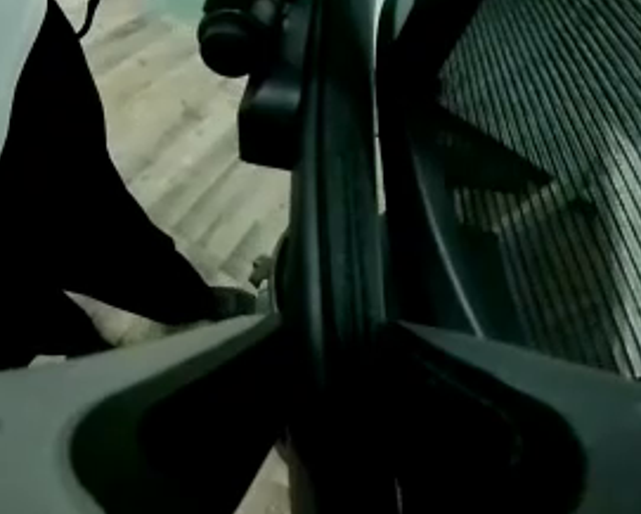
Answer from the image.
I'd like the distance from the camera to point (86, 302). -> About 1.04 metres
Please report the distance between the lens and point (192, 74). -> About 1.46 metres
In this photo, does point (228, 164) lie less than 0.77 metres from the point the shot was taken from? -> Nope
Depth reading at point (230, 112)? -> About 1.44 metres
